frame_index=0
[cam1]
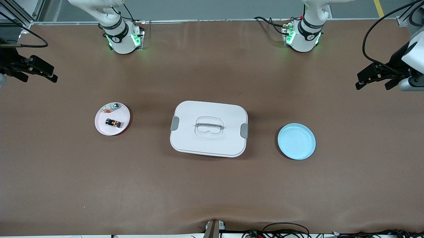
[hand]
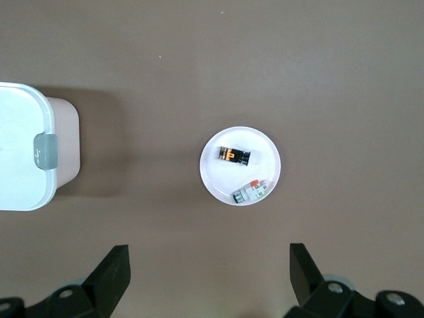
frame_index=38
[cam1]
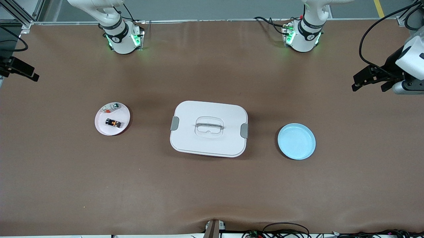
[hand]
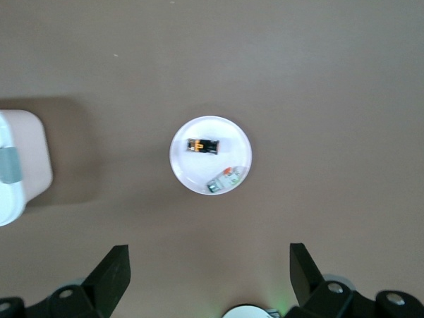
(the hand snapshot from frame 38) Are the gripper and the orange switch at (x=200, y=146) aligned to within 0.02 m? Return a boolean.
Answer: False
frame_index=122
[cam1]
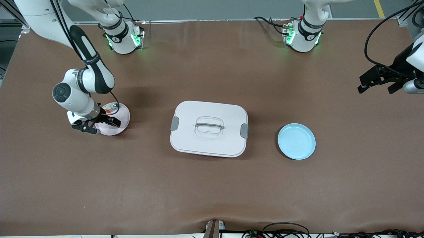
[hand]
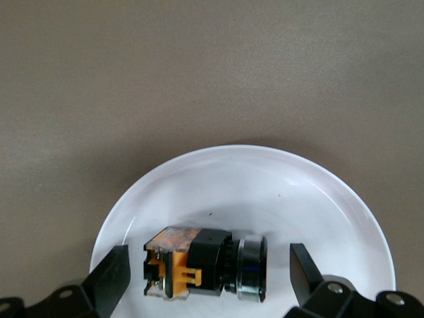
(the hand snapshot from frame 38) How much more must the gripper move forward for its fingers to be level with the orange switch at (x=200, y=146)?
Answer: Approx. 0.443 m.
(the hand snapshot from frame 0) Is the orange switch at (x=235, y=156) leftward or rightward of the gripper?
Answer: Right.
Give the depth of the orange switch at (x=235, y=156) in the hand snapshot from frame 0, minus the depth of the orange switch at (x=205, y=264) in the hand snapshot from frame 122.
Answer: 0.461 m.
